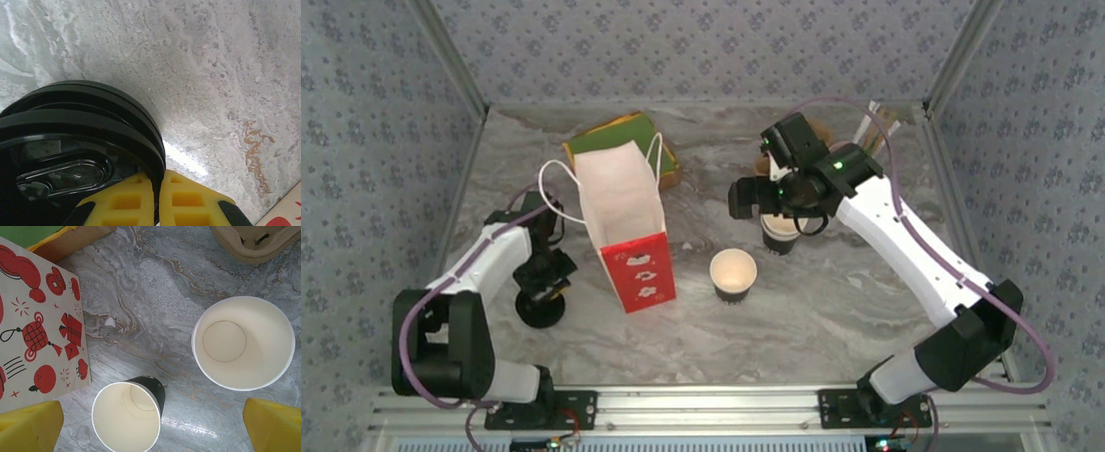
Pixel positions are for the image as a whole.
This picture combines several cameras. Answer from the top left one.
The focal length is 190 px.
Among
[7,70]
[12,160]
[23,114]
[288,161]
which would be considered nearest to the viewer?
[23,114]

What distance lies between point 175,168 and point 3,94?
0.124m

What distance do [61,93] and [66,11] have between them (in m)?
0.046

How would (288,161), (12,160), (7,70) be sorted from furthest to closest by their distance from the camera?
(288,161), (7,70), (12,160)

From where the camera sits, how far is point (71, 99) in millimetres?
81

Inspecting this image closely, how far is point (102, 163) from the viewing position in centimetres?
9.6

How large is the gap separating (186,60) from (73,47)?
63 mm

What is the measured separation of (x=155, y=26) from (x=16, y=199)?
0.379 feet

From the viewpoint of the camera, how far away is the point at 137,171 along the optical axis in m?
0.099

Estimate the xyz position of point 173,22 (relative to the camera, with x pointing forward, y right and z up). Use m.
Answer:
(0.095, 0.011, 0.047)

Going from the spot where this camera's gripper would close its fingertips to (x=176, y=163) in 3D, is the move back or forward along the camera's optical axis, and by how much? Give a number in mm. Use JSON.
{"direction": "forward", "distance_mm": 42}

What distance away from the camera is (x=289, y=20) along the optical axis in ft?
0.309

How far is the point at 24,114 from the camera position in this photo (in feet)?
0.213

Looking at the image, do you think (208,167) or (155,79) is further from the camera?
(208,167)

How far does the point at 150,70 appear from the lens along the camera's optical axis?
106 mm

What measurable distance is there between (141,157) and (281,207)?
140mm

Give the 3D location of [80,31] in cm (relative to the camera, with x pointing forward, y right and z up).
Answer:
(9.8, -3.9, 4.4)

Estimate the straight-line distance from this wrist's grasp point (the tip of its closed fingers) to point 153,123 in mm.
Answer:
31

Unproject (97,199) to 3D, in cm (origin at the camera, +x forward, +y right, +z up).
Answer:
(6.4, -2.0, -3.0)

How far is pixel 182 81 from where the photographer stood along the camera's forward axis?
10.9cm

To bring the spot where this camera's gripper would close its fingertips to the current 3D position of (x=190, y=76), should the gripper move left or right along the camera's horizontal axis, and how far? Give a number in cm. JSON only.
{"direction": "right", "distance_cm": 2.0}

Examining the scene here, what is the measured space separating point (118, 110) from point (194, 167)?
0.081 m

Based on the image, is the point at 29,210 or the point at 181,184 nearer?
the point at 181,184

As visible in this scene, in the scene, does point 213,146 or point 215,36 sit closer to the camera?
point 215,36

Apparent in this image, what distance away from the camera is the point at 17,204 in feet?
0.314

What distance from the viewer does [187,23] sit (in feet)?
0.313

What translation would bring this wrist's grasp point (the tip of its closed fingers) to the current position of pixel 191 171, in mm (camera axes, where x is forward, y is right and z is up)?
(44, 28, -8)
